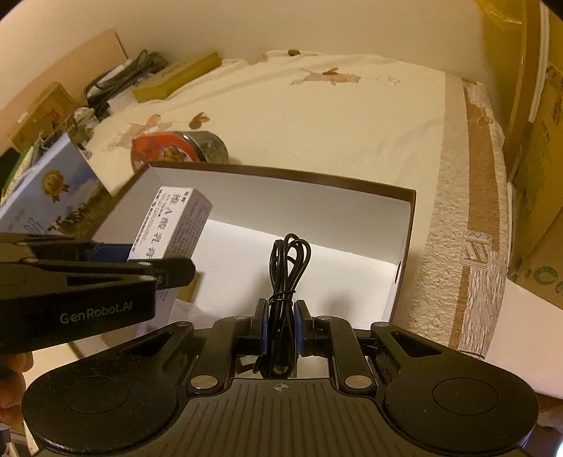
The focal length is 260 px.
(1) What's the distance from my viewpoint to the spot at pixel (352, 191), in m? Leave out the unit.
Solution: 0.219
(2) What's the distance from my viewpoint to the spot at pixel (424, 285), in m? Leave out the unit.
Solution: 0.258
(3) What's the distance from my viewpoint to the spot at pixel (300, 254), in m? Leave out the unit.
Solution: 0.152
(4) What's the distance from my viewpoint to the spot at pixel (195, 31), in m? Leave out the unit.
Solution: 0.897
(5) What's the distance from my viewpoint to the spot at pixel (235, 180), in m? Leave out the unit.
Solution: 0.277
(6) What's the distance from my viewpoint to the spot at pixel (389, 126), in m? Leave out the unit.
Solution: 0.437
